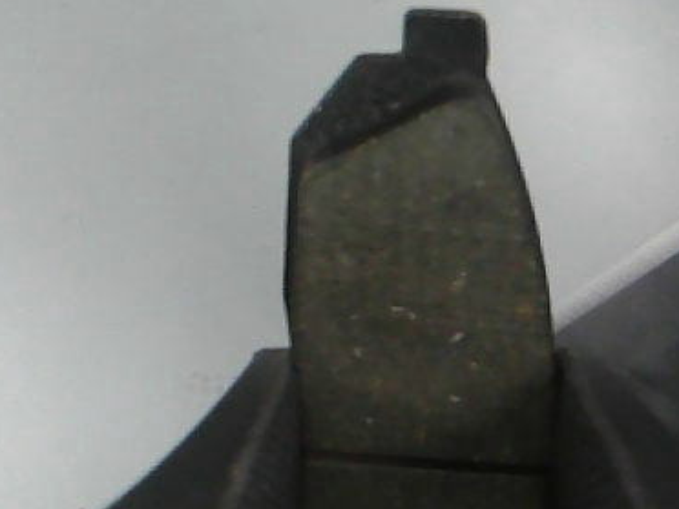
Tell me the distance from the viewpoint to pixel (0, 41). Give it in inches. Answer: It's roughly 50.7in from the lens.
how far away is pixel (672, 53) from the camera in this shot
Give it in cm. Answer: Somewhere near 113.7cm.
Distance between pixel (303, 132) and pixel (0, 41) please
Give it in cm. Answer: The distance is about 128.5cm.
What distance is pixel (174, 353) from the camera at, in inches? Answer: About 46.0in.
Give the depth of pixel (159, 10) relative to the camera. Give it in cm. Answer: Looks like 126.5cm.
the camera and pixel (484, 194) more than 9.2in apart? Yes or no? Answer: no
